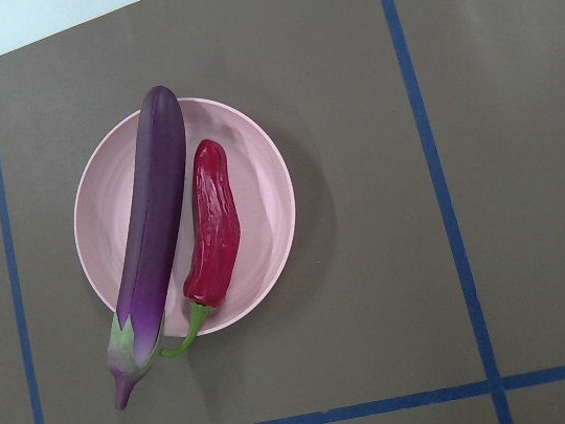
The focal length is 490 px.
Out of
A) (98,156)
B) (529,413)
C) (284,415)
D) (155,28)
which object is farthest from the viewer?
(155,28)

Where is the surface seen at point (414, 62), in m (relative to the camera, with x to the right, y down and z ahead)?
(0.109, -0.123, 0.399)

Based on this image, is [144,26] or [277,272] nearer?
[277,272]

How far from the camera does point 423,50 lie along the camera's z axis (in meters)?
0.398

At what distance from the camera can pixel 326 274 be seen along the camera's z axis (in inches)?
15.83

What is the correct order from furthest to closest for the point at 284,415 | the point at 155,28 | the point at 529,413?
the point at 155,28 → the point at 284,415 → the point at 529,413

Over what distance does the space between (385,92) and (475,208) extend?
0.120 metres

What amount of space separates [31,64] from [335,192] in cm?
33.4

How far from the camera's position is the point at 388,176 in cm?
39.6

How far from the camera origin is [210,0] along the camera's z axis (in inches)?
17.76

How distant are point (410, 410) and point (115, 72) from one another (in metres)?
0.399

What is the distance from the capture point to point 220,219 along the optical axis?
393 millimetres

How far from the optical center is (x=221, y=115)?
1.371ft

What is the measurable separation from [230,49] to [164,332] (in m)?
0.255

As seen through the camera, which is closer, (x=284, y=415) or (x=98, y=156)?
(x=284, y=415)

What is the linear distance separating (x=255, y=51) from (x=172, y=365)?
288mm

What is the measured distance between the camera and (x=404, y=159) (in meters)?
0.394

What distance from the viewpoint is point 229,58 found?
441mm

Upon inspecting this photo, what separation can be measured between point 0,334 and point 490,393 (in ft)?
1.467

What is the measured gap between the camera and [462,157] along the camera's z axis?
38.3cm

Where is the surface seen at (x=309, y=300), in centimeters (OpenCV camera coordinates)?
(2.2, 7.4, 40.4)

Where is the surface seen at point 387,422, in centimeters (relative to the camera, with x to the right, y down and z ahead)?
(8.3, 16.7, 37.9)

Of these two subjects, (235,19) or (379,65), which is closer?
(379,65)
